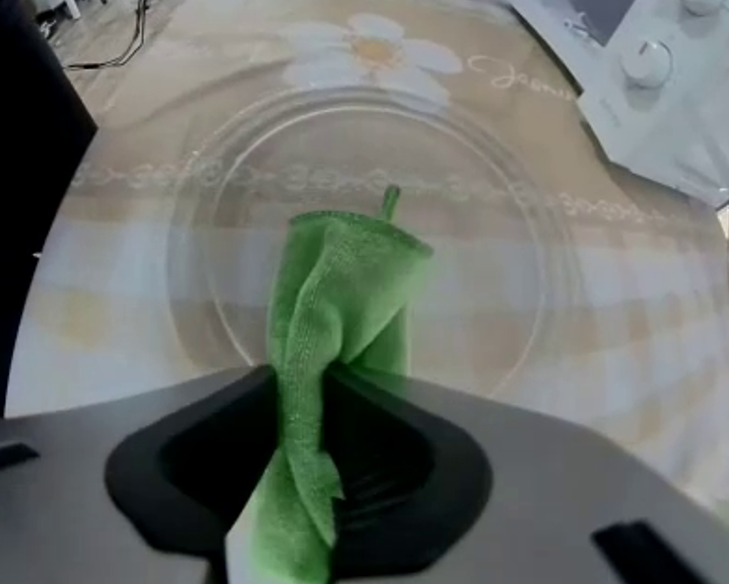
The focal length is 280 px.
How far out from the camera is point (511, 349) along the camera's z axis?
0.156 m

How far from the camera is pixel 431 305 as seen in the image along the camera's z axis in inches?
5.95

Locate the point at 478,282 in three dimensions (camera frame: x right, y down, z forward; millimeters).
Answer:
(64, -4, 160)

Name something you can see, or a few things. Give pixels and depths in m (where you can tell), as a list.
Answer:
- green cloth (340, 299): 0.111 m
- clear glass turntable plate (504, 247)

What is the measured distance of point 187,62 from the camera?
0.521ft

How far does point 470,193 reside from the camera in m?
0.176

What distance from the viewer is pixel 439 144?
0.596ft

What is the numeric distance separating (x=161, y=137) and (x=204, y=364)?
15.3 centimetres

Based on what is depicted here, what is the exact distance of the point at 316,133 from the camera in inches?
6.41

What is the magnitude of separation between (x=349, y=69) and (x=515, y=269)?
19.6 cm

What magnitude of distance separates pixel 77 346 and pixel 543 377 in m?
0.253

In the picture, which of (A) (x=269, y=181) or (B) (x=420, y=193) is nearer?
(A) (x=269, y=181)

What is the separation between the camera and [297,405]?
10.6cm

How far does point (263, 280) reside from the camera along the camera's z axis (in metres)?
0.134

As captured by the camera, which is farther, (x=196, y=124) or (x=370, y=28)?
(x=370, y=28)

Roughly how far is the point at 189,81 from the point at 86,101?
69.89 inches

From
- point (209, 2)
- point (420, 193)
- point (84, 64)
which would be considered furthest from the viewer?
point (84, 64)

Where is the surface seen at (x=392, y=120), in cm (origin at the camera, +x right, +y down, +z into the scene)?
(2.5, -12.0, 17.9)
